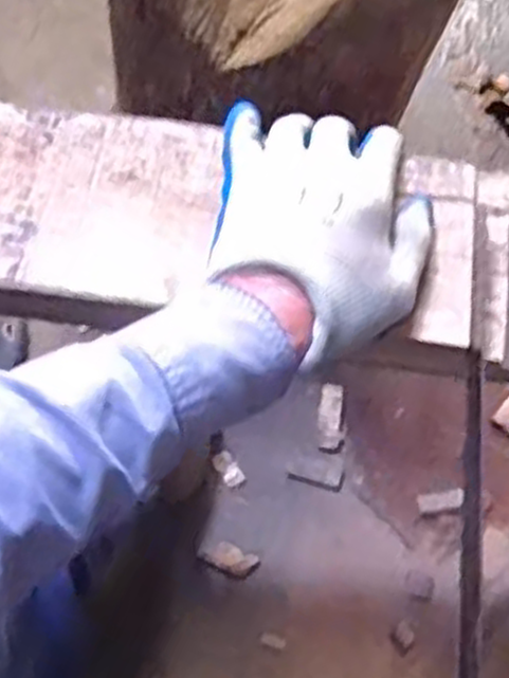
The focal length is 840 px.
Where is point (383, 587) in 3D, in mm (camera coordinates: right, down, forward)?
(135, 259, 887)

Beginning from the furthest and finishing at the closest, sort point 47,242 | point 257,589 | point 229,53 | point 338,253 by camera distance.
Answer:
point 257,589 → point 229,53 → point 47,242 → point 338,253

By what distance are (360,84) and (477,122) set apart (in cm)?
40.4

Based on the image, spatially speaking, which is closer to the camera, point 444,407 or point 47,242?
point 47,242

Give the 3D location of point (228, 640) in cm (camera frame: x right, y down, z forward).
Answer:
(-2.6, 30.4, 86.5)

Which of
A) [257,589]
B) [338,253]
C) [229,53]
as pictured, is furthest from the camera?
[257,589]

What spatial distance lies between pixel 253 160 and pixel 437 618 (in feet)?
1.962

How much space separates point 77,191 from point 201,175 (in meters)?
0.070

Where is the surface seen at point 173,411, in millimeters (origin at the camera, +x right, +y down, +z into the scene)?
(-34, 30, 355)

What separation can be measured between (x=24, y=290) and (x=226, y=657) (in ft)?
1.776

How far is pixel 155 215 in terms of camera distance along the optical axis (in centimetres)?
46.6

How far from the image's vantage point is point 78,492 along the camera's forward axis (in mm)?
335

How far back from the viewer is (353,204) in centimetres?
42.0

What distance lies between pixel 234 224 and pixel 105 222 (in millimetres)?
77

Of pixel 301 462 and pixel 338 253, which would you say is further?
pixel 301 462

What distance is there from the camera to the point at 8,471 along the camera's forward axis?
1.034 ft

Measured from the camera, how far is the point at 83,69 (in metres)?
1.141

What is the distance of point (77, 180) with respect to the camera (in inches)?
18.63

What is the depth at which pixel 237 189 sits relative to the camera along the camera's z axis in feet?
1.450

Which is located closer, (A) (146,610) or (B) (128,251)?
(B) (128,251)

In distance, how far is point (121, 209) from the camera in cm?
46.6

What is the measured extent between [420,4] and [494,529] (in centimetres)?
53.8

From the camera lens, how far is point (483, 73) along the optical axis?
1150mm
